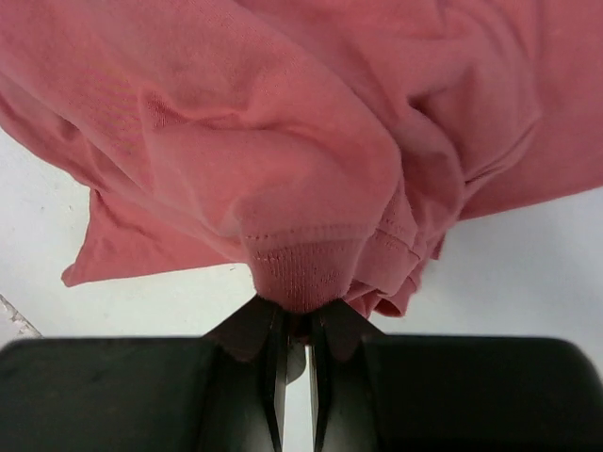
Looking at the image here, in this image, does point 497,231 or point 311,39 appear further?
point 497,231

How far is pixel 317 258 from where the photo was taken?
0.351 feet

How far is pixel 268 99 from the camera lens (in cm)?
14.1

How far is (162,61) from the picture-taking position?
0.499 ft

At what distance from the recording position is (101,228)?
0.26m

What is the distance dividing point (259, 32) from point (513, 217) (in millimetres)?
152

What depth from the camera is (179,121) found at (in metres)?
0.16

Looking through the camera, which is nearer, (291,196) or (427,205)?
(291,196)

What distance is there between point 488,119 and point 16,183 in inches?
12.19

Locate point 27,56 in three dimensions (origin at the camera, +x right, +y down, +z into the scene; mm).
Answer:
(-128, -80, 174)

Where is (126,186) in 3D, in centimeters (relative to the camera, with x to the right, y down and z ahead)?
(-10.6, -2.3, 22.8)

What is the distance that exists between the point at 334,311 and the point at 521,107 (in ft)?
0.43

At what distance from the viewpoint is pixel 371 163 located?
128mm

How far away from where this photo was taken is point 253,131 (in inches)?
5.46

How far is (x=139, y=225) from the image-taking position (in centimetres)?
25.0

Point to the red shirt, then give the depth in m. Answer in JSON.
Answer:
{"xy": [311, 142], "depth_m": 0.130}

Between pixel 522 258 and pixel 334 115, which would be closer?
pixel 334 115

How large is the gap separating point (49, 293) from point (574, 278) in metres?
0.38
